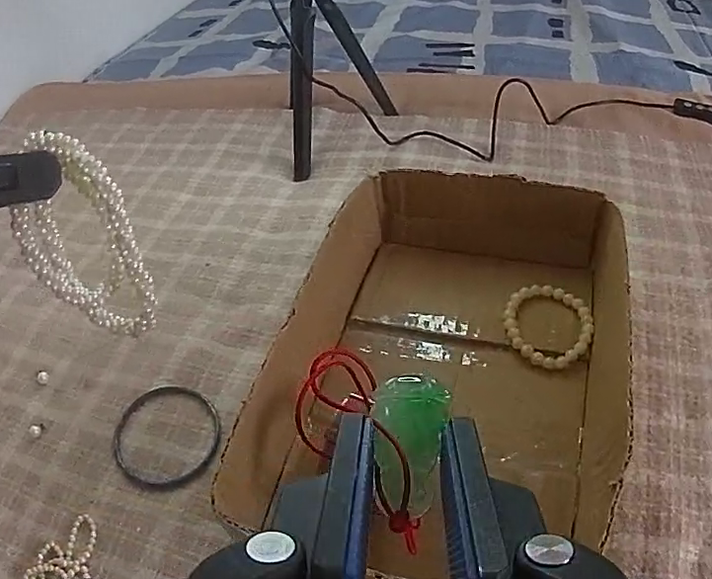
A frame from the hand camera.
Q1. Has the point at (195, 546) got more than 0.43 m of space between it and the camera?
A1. nope

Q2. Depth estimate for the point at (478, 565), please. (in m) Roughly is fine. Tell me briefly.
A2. Estimated at 0.08 m.

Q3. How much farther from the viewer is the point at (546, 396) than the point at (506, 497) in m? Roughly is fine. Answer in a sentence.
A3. The gap is 0.24 m.

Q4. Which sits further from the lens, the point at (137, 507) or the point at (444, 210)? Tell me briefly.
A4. The point at (444, 210).

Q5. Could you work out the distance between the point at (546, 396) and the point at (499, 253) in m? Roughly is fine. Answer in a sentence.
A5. I'd say 0.12 m.

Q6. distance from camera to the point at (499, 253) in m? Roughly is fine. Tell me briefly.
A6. 0.41 m or so.

